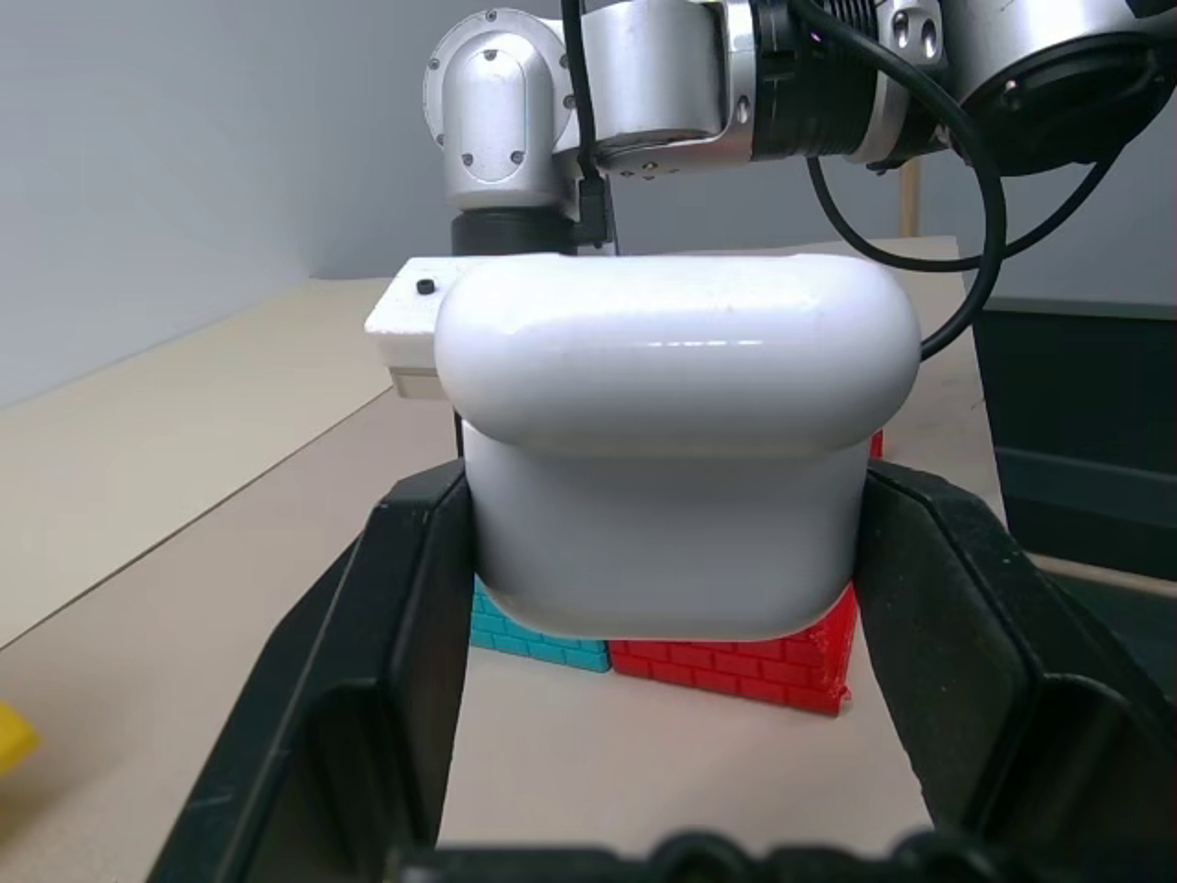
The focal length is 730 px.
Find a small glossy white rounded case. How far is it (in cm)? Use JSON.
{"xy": [672, 414], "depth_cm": 7.3}
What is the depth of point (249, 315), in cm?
85.1
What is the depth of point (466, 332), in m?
0.074
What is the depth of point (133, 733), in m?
0.246
